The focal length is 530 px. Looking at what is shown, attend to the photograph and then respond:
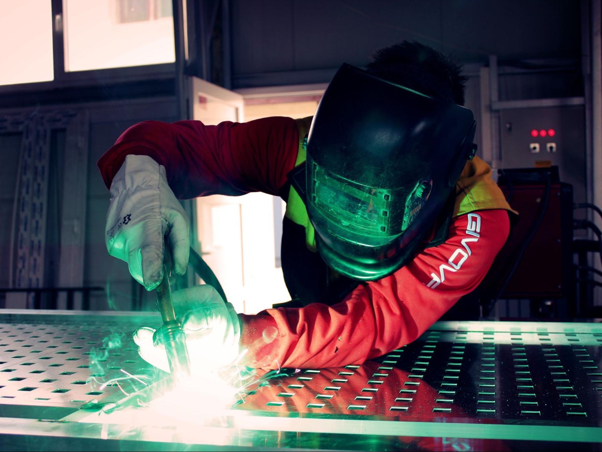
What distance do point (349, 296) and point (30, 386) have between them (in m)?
0.55

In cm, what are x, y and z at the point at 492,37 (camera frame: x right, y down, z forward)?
(146, -143, 404)

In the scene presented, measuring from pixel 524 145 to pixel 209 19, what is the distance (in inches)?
105

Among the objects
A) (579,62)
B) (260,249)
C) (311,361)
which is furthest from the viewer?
(260,249)

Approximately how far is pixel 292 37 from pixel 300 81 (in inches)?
15.0

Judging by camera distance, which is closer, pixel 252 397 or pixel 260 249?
pixel 252 397

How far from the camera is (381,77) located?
33.1 inches

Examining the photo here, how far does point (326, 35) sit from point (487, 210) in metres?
3.57

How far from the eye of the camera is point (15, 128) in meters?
4.19

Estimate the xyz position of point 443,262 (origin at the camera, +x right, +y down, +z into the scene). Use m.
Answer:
(0.26, 0.07, 0.99)

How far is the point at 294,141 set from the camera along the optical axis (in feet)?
4.07

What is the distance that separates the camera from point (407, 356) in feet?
2.93

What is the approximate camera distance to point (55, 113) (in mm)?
4195

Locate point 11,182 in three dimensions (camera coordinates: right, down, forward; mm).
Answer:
(-2239, -338, 4169)

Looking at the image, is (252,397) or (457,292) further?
(457,292)

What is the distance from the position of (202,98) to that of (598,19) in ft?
8.98

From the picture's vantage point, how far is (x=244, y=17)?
4468 mm

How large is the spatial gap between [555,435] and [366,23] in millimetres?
4122

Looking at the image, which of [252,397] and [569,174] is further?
[569,174]

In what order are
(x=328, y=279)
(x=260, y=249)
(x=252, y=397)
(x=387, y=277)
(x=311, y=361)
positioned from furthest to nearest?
(x=260, y=249) → (x=328, y=279) → (x=387, y=277) → (x=311, y=361) → (x=252, y=397)

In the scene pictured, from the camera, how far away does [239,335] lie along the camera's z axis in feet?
2.75

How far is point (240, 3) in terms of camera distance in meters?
4.46

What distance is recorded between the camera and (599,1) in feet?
11.5
